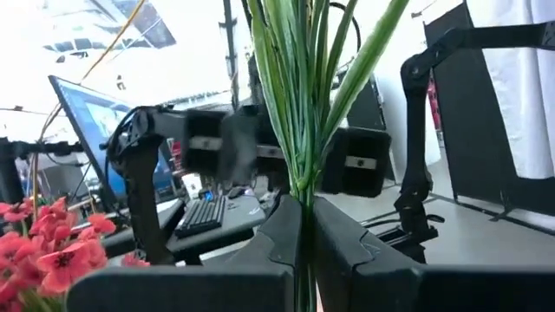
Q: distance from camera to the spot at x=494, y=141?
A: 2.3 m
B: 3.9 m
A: A
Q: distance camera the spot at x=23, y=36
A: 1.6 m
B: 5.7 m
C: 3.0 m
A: C
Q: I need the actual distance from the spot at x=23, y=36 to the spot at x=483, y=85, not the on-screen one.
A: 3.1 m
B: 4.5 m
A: B
